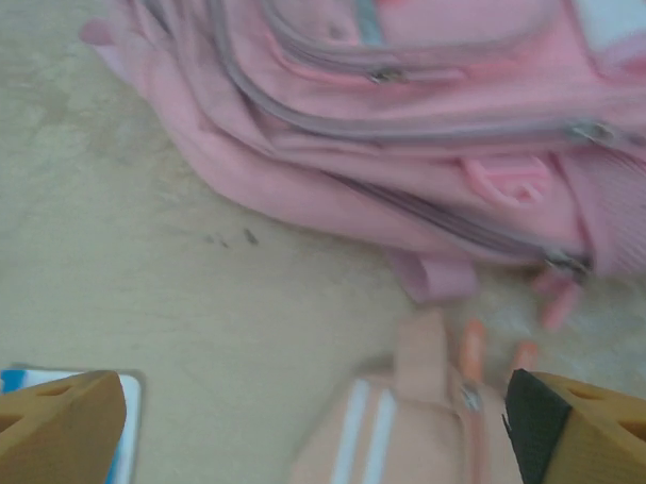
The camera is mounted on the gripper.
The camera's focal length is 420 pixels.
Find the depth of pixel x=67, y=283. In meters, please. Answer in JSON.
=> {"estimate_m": 0.251}
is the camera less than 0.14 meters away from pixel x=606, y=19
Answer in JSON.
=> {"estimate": false}
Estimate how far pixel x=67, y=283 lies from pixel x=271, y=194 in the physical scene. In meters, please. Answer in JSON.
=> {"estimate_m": 0.143}
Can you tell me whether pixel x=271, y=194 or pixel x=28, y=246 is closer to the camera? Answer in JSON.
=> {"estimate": "pixel x=271, y=194"}
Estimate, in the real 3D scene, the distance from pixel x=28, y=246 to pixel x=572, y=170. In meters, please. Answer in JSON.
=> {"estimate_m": 0.314}
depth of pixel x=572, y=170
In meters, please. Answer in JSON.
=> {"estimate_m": 0.192}
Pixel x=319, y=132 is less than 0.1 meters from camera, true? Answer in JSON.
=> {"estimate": false}
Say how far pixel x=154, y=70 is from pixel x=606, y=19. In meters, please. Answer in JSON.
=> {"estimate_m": 0.221}
